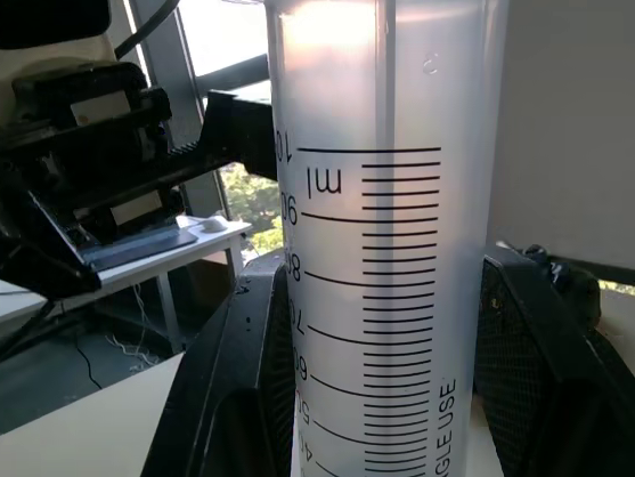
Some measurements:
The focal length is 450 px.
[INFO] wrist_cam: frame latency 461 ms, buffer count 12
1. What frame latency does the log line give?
461 ms
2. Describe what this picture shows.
A large translucent syringe barrel with upside-down millilitre markings stands between two gripper jaws, with a desk and a window behind it.
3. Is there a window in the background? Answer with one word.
Yes
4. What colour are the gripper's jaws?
The gripper's jaws are black.
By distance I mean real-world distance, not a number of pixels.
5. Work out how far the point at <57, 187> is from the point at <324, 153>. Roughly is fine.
5 inches
